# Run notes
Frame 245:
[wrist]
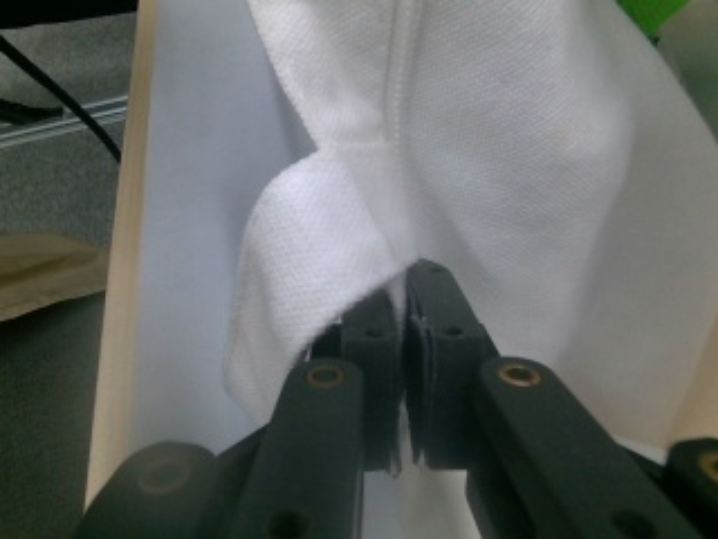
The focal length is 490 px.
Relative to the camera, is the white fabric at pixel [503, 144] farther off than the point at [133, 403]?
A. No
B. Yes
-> A
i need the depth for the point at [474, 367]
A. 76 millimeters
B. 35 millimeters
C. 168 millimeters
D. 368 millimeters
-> A
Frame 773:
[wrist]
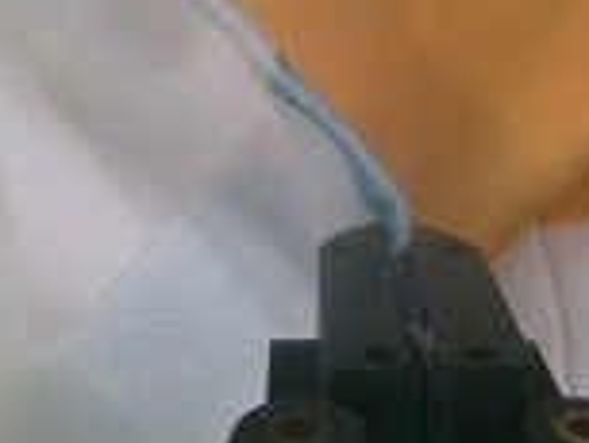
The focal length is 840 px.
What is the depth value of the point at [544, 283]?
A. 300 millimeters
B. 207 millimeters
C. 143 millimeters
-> C
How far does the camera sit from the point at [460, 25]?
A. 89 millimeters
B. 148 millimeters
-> B
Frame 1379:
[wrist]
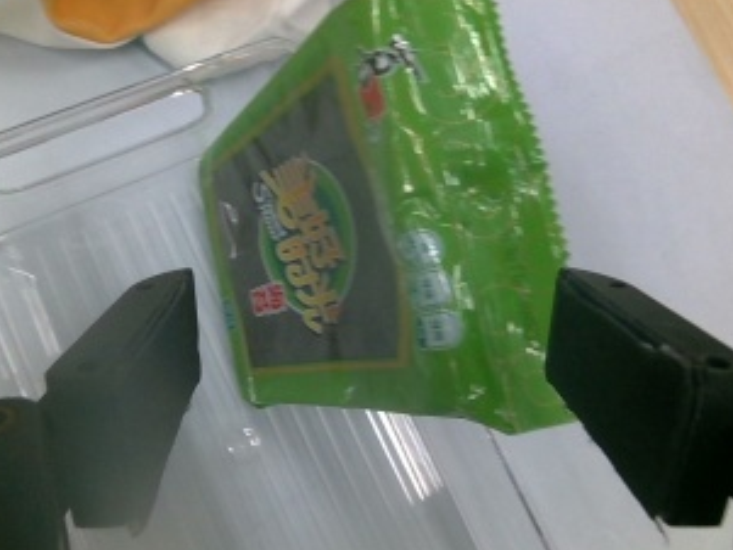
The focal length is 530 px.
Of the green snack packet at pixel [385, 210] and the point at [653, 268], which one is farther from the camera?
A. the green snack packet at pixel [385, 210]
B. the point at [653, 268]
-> B
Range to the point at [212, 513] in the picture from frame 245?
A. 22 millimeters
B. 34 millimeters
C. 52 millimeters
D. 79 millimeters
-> C
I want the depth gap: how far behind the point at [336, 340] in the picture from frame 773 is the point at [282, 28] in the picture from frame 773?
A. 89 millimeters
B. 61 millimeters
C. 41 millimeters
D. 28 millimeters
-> A
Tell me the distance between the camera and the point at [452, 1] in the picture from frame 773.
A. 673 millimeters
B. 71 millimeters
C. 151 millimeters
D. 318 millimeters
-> C
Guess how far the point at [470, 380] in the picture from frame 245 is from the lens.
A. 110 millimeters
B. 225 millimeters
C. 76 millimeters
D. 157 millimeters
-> C
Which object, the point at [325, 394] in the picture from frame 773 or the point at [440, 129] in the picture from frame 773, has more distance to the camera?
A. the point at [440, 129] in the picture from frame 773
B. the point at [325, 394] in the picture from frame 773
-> A
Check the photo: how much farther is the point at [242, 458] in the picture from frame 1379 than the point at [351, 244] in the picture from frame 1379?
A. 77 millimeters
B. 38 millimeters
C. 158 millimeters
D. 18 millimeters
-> A
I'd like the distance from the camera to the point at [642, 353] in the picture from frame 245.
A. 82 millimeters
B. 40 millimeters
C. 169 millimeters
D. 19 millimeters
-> C
